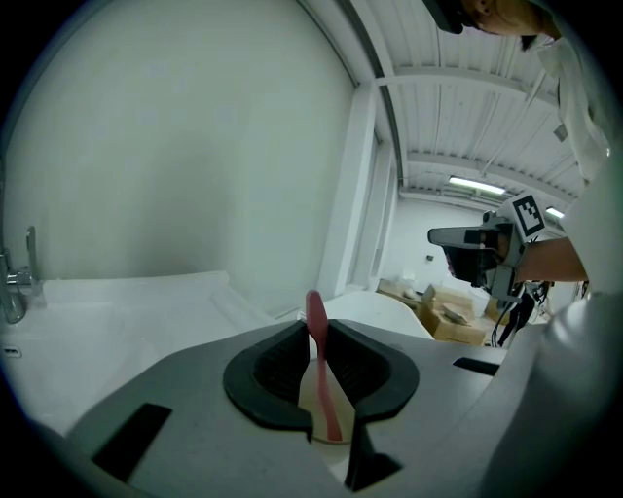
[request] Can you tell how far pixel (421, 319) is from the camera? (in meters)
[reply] ~1.378 m
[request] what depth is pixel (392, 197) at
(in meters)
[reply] ~2.505 m
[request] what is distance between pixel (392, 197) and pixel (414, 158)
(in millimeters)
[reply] ~880 mm
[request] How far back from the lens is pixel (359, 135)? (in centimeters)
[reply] ~100.5 cm
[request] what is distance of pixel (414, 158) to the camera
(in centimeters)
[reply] ~216.3 cm
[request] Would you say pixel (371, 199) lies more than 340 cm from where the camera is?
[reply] No
